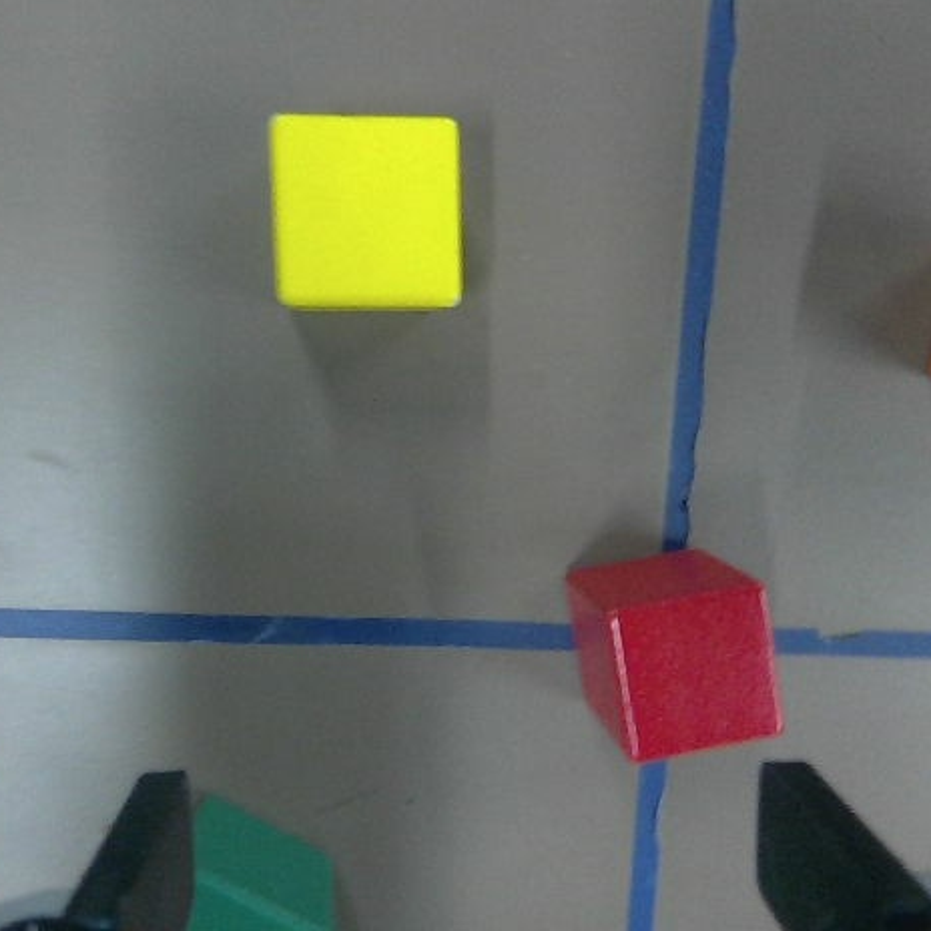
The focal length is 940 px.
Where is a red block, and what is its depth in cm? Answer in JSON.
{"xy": [673, 629], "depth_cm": 28.2}
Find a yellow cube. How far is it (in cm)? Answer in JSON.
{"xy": [364, 183], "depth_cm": 25.8}
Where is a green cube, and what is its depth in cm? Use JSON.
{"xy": [261, 879], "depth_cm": 32.0}
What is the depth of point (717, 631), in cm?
28.3
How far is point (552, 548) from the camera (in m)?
0.33
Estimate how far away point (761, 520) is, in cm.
33.0
